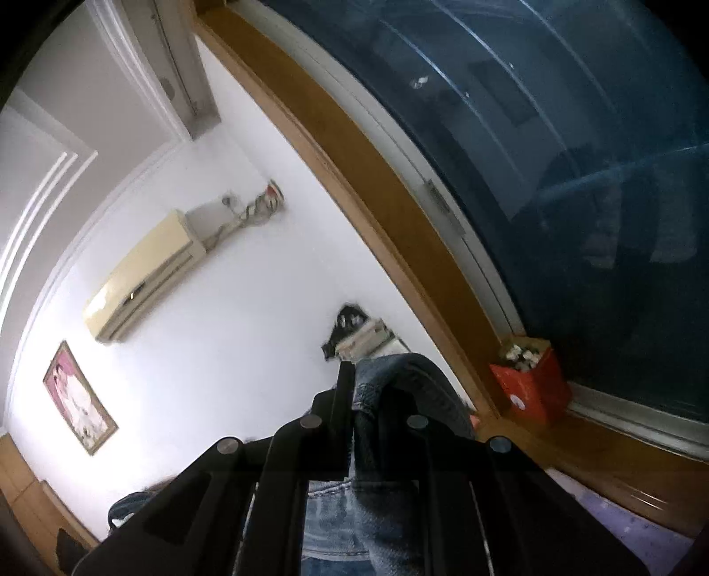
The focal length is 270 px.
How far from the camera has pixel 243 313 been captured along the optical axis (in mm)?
1180

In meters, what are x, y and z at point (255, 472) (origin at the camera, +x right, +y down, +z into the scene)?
(-0.029, 0.050, 0.061)

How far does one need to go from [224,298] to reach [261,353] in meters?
0.309

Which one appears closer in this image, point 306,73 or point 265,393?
point 306,73

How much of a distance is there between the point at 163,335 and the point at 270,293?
0.597 m

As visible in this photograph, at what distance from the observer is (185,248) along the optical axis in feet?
3.202

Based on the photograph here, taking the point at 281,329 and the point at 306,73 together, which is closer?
the point at 306,73

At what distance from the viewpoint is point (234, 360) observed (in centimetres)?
116.9

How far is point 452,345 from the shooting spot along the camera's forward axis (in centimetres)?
51.3

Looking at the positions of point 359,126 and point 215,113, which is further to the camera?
point 215,113

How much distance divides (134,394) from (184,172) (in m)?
1.188

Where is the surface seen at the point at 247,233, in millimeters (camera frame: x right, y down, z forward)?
(-514, -293, 1167)

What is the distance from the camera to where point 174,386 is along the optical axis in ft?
3.558

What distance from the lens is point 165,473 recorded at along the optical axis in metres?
1.036

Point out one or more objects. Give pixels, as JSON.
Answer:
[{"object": "red box", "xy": [530, 390]}, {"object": "jeans", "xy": [399, 381]}]

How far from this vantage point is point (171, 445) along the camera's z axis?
1059 mm

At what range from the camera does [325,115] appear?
40.8 centimetres

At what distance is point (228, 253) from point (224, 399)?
2.322 ft
